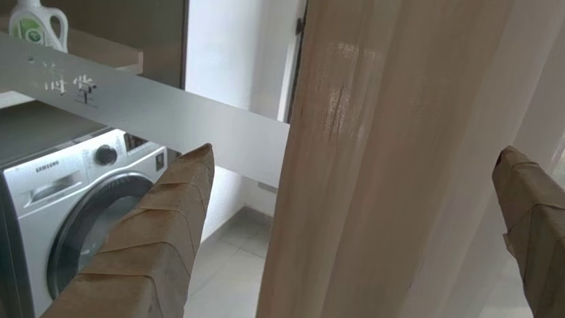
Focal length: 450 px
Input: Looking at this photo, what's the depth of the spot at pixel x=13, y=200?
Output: About 114.6cm
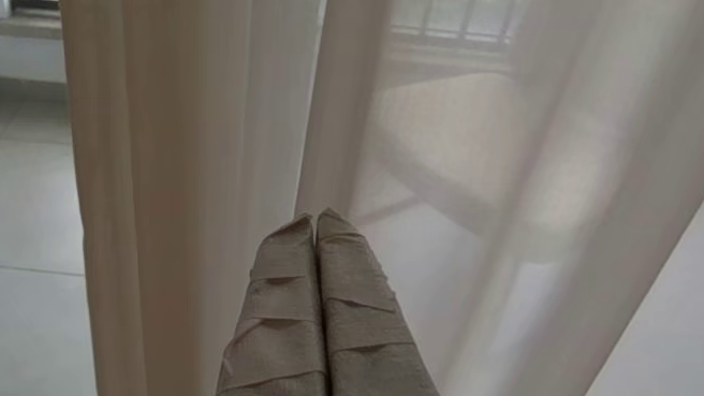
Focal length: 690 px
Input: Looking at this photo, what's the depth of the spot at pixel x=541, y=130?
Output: About 54.3cm
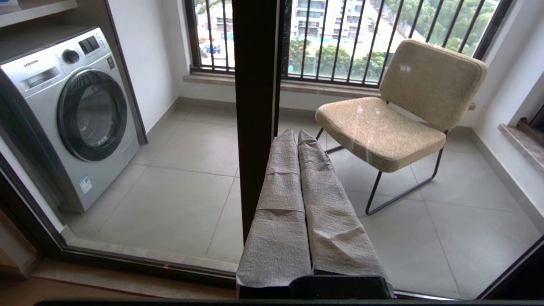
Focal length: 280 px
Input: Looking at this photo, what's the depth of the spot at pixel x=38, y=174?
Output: About 127.0cm
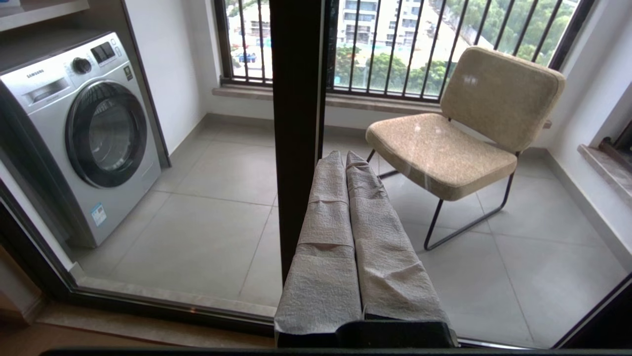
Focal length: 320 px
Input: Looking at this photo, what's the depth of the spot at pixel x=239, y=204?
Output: About 172.4cm
